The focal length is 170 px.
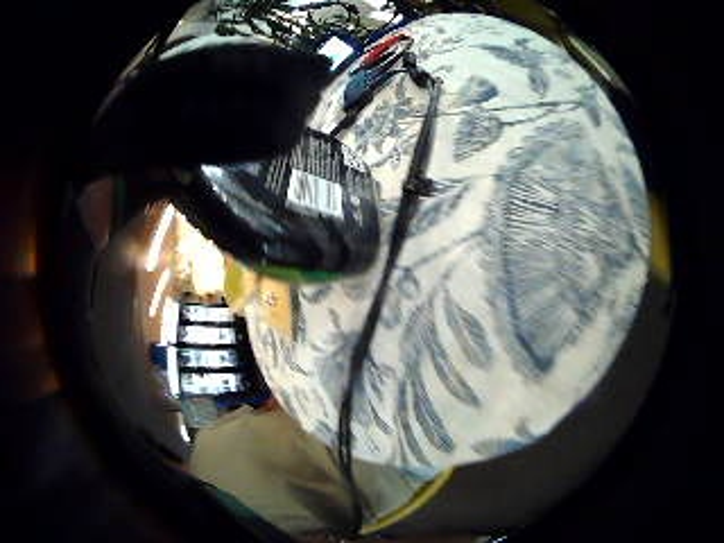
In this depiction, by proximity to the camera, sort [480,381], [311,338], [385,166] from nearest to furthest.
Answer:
[480,381] < [385,166] < [311,338]

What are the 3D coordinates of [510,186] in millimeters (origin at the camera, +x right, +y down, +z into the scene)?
(68, -36, 61)

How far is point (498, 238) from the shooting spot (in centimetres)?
6.5

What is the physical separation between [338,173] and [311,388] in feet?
0.72

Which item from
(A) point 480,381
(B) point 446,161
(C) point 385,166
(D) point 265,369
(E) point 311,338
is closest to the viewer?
(A) point 480,381

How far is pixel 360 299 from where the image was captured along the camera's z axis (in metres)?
0.12

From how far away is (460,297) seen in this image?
0.07m

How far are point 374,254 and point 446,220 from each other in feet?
0.15

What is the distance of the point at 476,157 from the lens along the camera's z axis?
0.07m

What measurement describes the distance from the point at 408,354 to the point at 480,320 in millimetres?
46

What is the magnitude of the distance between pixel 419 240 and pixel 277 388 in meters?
0.34

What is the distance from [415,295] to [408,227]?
40 millimetres

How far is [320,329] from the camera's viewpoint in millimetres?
160

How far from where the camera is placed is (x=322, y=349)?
0.15 metres

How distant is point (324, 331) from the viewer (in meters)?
0.15

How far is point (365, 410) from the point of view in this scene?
10.7cm

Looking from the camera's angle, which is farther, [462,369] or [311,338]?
[311,338]

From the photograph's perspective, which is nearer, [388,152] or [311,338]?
[388,152]

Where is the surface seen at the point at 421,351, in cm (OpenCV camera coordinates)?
(3.0, 5.0, 8.5)

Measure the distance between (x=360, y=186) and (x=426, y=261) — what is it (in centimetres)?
6.2

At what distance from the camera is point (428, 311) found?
8.6cm

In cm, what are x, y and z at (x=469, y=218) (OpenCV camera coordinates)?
(5.1, -2.2, 7.6)

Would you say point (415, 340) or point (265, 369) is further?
point (265, 369)
